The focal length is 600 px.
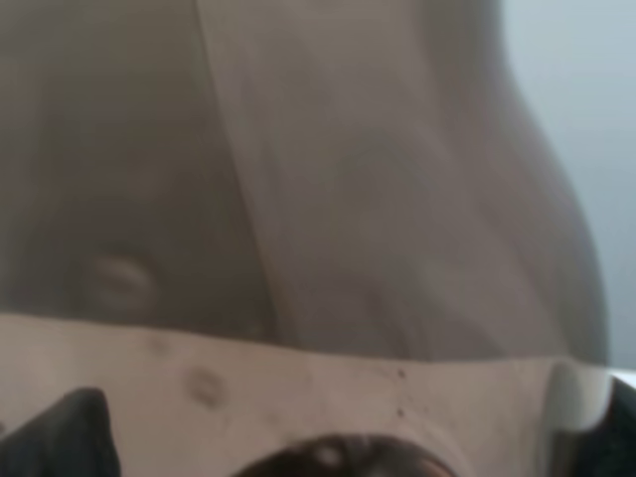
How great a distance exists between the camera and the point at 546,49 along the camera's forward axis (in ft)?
1.05

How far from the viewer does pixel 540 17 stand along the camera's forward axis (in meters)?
0.32

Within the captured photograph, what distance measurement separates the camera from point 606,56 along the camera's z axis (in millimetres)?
315

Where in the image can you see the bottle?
[299,199]

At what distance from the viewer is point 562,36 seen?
0.32 metres

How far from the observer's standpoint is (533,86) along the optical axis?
1.051 feet

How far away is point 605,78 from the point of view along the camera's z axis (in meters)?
0.32

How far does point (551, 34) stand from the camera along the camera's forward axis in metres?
0.32

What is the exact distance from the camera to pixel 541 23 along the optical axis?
320mm
